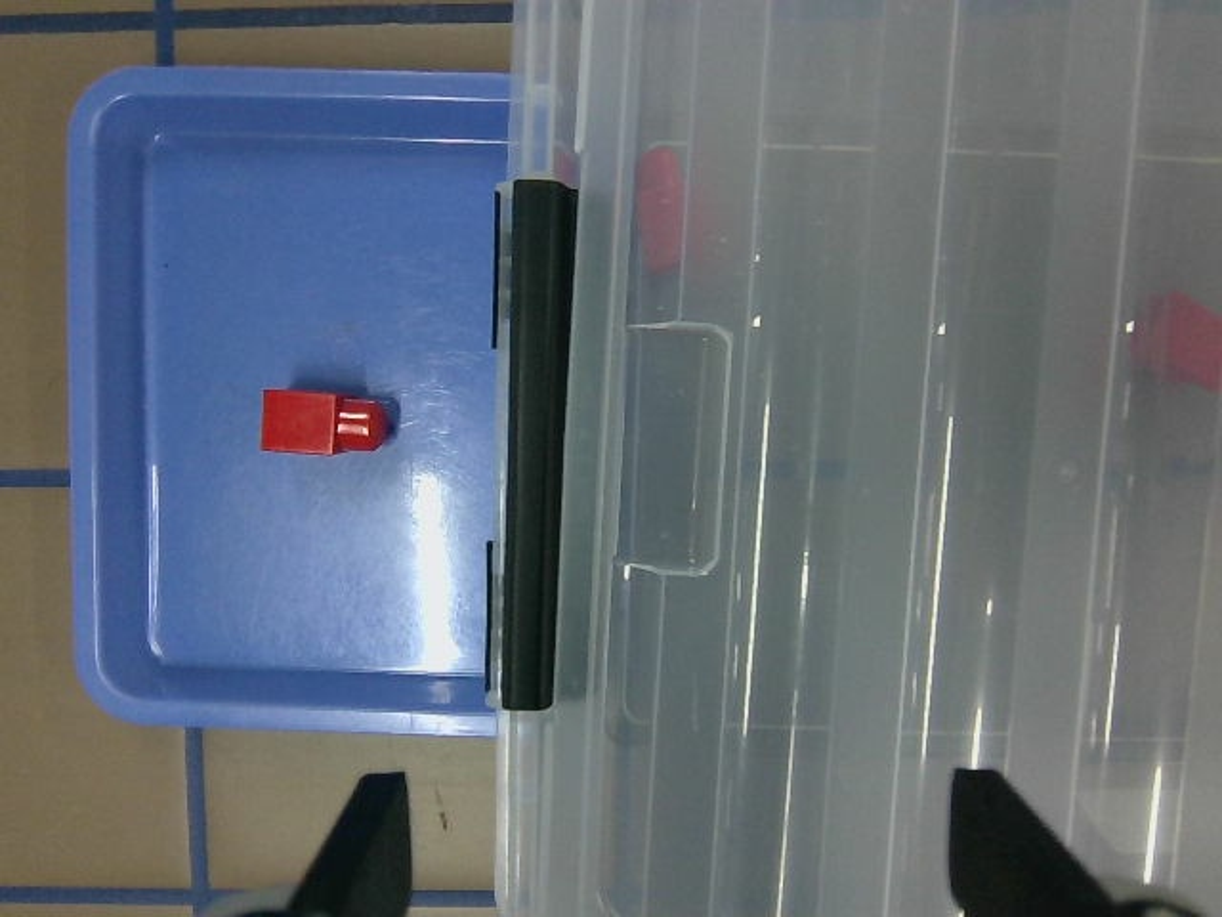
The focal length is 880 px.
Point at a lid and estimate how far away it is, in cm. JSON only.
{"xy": [281, 228], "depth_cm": 46.1}
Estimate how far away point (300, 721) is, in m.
0.46
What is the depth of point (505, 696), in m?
0.30
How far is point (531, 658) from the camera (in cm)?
29.9
